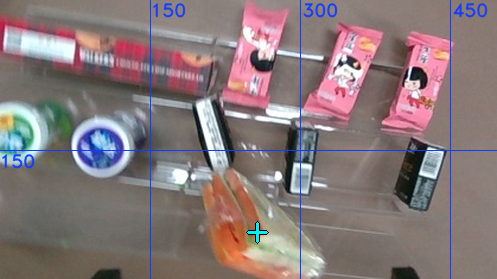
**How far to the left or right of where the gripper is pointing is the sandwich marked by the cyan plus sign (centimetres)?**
2 centimeters left

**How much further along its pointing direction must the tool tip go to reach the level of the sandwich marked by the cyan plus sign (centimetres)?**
22 centimeters

